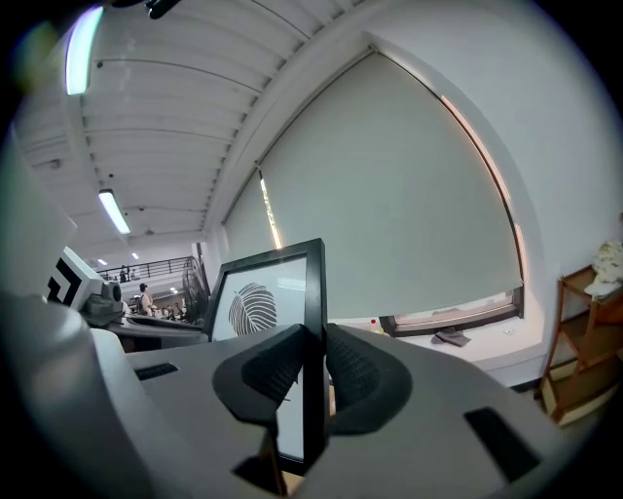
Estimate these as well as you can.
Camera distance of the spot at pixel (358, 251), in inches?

46.2 inches

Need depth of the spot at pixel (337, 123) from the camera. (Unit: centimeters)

113.9 centimeters

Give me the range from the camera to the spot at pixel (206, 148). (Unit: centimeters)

176.6 centimeters

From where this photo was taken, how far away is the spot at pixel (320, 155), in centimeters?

130.7 centimeters

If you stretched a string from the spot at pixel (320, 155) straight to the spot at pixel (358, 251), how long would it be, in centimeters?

99.2 centimeters

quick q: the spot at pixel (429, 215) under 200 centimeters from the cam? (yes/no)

yes

